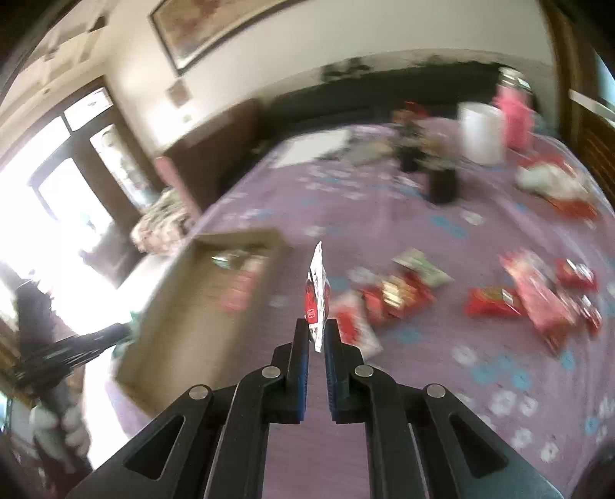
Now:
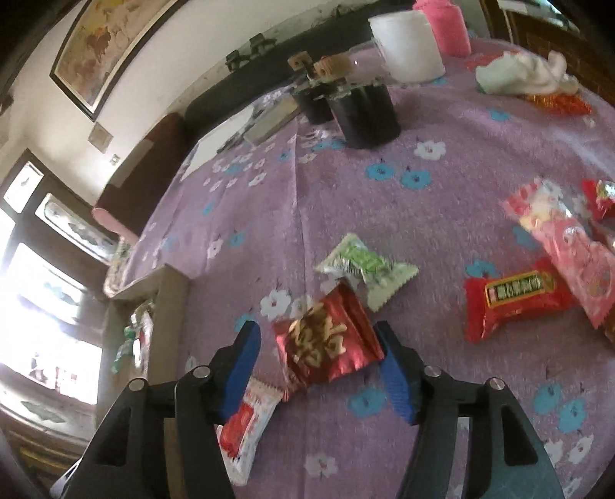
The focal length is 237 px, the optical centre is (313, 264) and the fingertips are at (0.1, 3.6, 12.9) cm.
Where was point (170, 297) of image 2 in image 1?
[276, 253]
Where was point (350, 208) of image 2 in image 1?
[418, 236]
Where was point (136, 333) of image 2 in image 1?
[230, 269]
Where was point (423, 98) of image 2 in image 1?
[479, 181]
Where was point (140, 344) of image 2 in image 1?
[241, 278]
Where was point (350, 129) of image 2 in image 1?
[429, 189]
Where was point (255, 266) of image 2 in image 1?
[346, 250]
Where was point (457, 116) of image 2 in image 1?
[495, 201]
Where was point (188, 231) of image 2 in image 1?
[285, 211]
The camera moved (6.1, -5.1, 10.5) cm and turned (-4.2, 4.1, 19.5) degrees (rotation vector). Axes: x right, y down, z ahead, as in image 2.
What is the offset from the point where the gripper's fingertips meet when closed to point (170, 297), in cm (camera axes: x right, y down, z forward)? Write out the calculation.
In image 1: (276, 253)
Lens distortion: too large to triangulate
Estimated depth ≈ 20.2 cm
Right of the camera ≈ -14.2 cm
Down from the camera ≈ 3.3 cm
Offset = (right, down, depth) - fingertips = (-14.2, 3.3, 20.2) - (0.1, 3.6, 12.9) = (-14.3, -0.3, 7.3) cm
Would the fingertips close on that exact spot? no
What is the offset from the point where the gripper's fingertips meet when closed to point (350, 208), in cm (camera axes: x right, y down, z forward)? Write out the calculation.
In image 1: (418, 236)
Lens distortion: too large to triangulate
Estimated depth ≈ 17.3 cm
Right of the camera = (x - centre x) × depth / focal length = (350 - 313) × 17.3 / 237 = 2.7 cm
Down from the camera = (y - centre y) × depth / focal length = (208 - 264) × 17.3 / 237 = -4.1 cm
Offset = (right, down, depth) - fingertips = (2.7, -4.1, 17.3) - (0.1, 3.6, 12.9) = (2.6, -7.7, 4.4) cm
Would the fingertips close on that exact spot? no
